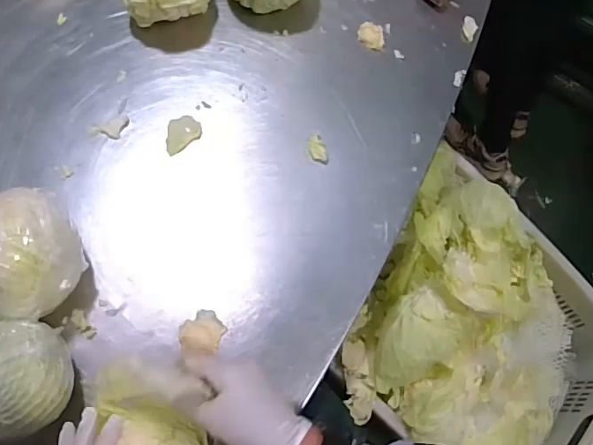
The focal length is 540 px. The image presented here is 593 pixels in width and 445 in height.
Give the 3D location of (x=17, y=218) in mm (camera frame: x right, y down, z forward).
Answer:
(-257, -4, 456)

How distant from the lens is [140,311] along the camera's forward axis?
1.839ft

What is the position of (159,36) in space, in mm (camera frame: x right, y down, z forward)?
(-176, -251, 683)

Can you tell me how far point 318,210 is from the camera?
0.63 metres

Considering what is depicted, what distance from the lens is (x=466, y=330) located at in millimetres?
791

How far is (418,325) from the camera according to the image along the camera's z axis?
75.1cm

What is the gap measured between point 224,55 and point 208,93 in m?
0.07

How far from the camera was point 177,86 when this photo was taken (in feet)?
2.16

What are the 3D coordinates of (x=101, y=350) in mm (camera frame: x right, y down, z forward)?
(-202, 137, 535)

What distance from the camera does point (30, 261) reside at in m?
0.46

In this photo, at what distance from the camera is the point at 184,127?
64.2 cm

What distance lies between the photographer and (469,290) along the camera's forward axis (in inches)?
30.59

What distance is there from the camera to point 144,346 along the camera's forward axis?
54.1 cm

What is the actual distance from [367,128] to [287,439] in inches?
15.75
